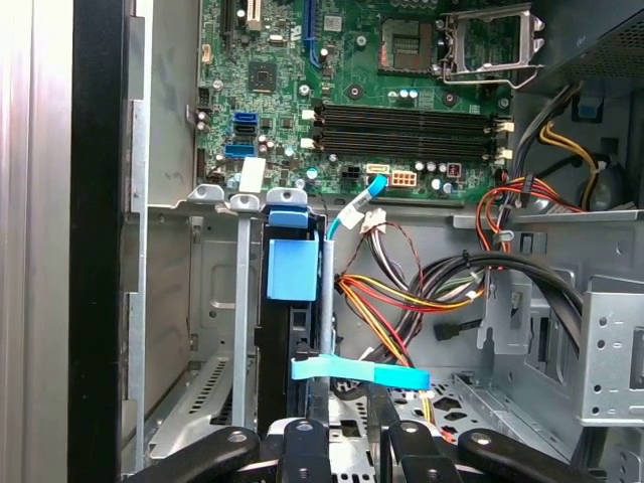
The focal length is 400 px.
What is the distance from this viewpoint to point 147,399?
0.214 meters

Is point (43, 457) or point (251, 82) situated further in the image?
point (43, 457)

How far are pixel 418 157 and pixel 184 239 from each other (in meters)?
0.188

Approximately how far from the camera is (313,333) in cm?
18.1

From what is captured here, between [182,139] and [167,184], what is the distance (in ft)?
0.142

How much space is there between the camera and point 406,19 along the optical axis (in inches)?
11.99

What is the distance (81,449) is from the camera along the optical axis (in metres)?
0.153

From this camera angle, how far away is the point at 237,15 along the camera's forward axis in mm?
296

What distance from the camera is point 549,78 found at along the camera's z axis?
0.293m

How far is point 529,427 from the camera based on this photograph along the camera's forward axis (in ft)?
0.851

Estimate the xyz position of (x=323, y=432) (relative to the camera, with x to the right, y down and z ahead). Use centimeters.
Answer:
(0.0, 5.2, 11.1)

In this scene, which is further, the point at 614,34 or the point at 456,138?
the point at 456,138

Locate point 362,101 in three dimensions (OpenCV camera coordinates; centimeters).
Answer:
(3.1, -11.3, 30.6)

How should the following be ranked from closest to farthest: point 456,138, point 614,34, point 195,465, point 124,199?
1. point 195,465
2. point 124,199
3. point 614,34
4. point 456,138

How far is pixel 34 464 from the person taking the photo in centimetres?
32.6

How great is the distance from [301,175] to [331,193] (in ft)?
0.090

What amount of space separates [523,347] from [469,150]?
0.151 m

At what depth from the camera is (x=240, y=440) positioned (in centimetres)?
10.4

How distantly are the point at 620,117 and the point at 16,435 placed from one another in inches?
22.20

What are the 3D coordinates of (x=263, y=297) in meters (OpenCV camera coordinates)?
(-0.026, 0.022, 0.174)

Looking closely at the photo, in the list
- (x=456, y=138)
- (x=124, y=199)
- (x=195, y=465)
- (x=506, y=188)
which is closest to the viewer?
(x=195, y=465)

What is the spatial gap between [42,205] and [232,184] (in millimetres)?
160

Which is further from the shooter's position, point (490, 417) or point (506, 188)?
point (506, 188)
